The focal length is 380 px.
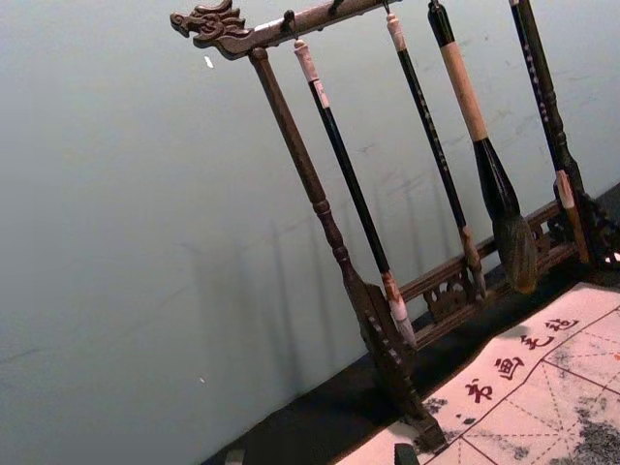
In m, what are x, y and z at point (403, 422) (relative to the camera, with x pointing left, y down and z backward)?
(-0.064, 0.137, -0.264)

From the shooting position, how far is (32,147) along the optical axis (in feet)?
1.036

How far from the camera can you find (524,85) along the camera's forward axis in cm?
46.9

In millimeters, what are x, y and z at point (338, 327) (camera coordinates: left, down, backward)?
(-30, 111, -417)

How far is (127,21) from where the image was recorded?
33.0 cm

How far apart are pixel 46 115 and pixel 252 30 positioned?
20.3 cm

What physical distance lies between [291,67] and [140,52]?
137mm

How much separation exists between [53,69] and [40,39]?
25 millimetres

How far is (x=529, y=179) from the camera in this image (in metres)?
0.484

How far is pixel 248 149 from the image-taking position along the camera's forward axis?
0.373 meters

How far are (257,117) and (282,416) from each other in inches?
10.74

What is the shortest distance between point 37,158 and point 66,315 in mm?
138

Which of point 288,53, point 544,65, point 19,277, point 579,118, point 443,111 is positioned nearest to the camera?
point 544,65

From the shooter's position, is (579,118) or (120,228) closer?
(120,228)

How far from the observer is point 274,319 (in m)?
0.397

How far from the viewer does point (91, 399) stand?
0.348m

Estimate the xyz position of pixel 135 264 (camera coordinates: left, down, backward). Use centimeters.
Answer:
(16.2, 3.5, -34.9)

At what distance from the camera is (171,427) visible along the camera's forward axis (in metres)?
0.373

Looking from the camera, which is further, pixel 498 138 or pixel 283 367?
pixel 498 138

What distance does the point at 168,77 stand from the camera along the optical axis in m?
0.344

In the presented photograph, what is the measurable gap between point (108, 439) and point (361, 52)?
45.6cm

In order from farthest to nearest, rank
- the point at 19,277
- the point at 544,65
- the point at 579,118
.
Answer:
the point at 579,118 → the point at 19,277 → the point at 544,65

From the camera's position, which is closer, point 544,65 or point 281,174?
point 544,65
